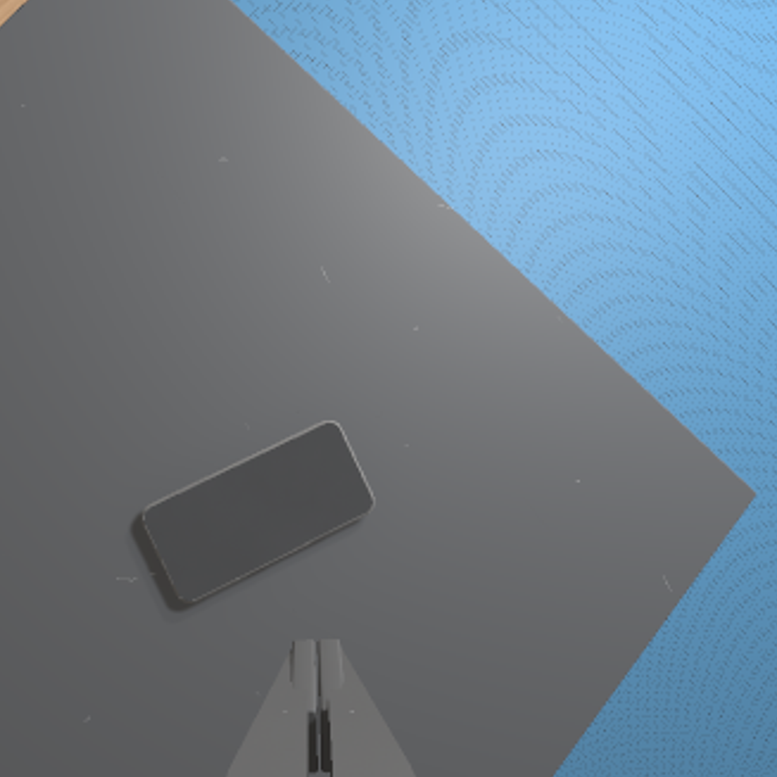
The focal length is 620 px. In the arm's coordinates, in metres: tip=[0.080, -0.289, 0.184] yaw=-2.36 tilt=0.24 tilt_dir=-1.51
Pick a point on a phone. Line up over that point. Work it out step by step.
Phone: at (257, 512)
Where the gripper would land: (251, 528)
Gap right in the image ≈ 0.005 m
Gap up in the image ≈ 0.012 m
Image right, in the arm's axes = (cos(yaw), sin(yaw)) = (cos(-2.36), sin(-2.36)) = (-0.710, -0.704)
Image up, in the arm's axes = (-sin(yaw), cos(yaw)) = (0.704, -0.710)
Move = gap right · image right + gap up · image up = 0.005 · (-0.710, -0.704) + 0.012 · (0.704, -0.710) = (0.005, -0.012) m
New position = tip + move = (0.080, -0.289) + (0.005, -0.012) = (0.085, -0.301) m
Length of the move = √(0.005² + (-0.012)²) = 0.013 m
Lined up before moving (within 0.02 m)? 0.013 < 0.02, so yes
